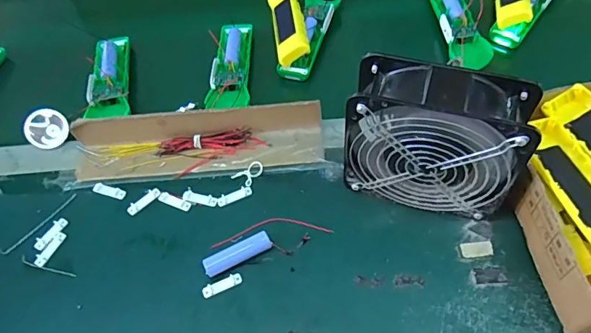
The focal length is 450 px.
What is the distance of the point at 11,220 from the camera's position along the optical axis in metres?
0.490

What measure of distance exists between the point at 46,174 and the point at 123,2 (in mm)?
492

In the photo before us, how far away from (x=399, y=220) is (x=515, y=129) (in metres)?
0.160

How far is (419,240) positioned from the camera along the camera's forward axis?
43.9 centimetres

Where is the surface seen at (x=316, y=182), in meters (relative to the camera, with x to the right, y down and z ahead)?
(0.023, 0.018, 0.485)

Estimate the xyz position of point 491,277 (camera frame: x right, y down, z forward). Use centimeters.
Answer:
(18.4, 10.4, 41.0)

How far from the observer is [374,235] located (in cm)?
44.6

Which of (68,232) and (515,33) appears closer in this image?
(68,232)

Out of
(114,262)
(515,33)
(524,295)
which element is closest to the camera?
(524,295)

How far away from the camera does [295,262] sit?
436 mm

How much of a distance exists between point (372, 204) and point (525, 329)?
0.585ft

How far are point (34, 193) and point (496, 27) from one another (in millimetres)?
606

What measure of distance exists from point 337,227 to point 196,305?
0.507 feet

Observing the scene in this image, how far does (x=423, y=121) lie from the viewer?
1.165ft

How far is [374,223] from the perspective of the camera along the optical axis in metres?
0.453

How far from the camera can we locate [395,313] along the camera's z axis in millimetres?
401

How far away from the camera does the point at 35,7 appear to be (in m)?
0.902

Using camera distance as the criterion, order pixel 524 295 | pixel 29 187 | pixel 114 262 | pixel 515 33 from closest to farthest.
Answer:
pixel 524 295 < pixel 114 262 < pixel 29 187 < pixel 515 33

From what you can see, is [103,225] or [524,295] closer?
[524,295]

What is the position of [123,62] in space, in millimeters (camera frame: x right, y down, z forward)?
(-229, -138, 605)

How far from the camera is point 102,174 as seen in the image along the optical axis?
0.515m

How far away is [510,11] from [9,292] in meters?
0.664
